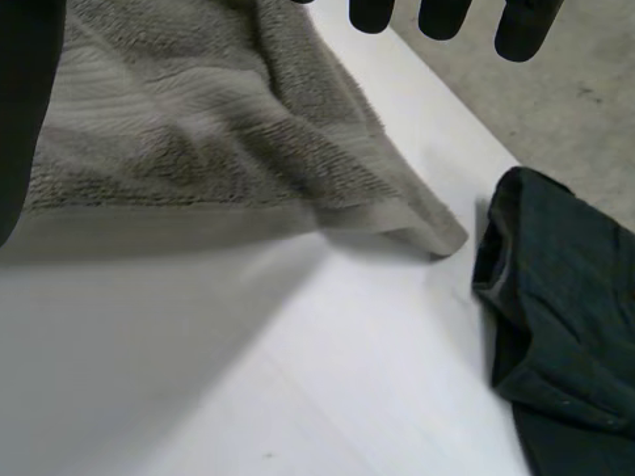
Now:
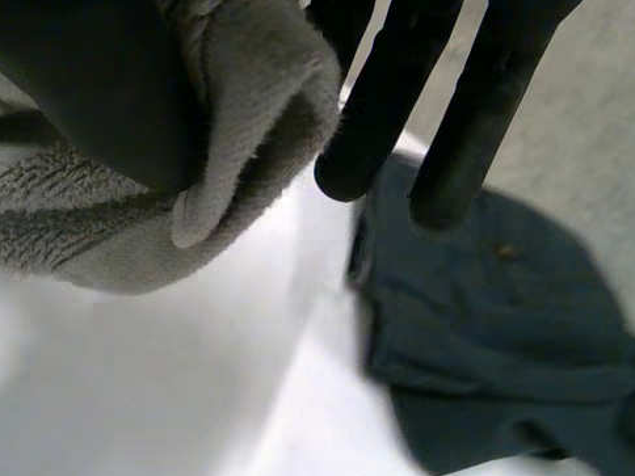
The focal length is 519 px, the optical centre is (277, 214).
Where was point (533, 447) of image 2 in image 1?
out of view
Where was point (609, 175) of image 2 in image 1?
out of view
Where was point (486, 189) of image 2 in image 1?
[621, 227]
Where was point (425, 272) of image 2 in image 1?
[564, 295]
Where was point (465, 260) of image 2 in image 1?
[599, 293]
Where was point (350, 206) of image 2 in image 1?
[475, 218]
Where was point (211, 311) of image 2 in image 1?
[356, 286]
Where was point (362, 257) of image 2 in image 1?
[501, 267]
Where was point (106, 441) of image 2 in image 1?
[266, 387]
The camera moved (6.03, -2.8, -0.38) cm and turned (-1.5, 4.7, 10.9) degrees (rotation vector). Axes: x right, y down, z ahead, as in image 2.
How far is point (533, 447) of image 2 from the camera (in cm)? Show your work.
In image 1: out of view, so can't triangulate
Estimated depth: about 27.5 cm
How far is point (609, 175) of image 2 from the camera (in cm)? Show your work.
In image 1: out of view, so can't triangulate
Estimated depth: about 60.0 cm
